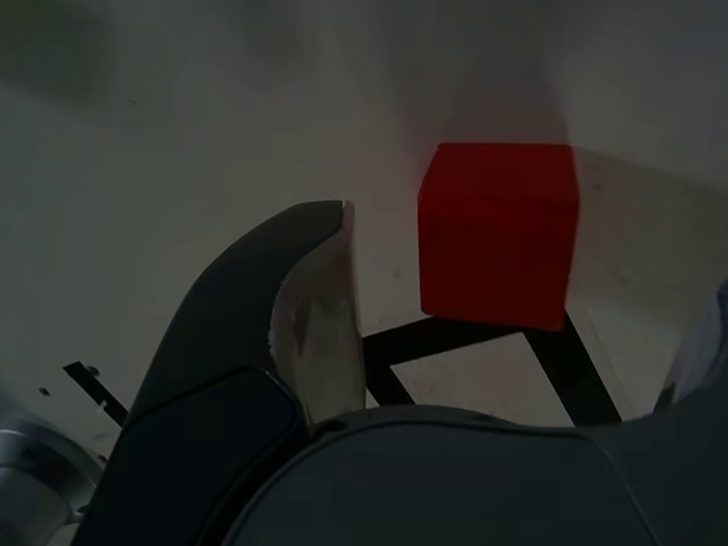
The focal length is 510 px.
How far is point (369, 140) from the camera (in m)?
0.170
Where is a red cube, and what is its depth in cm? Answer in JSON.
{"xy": [498, 202], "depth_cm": 11.9}
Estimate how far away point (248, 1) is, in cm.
15.7
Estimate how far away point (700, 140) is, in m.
0.140
